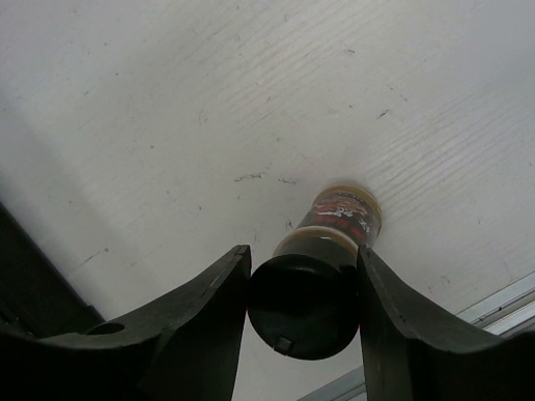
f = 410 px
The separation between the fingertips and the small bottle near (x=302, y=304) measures 2 cm.
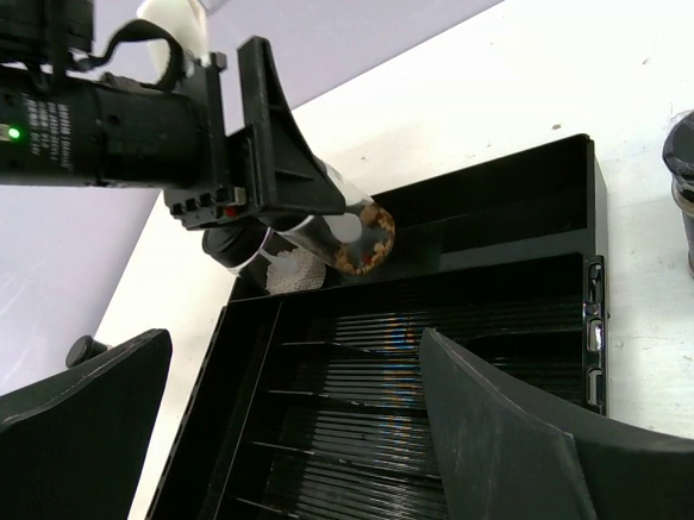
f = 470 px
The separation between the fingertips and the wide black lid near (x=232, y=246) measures 26 cm.
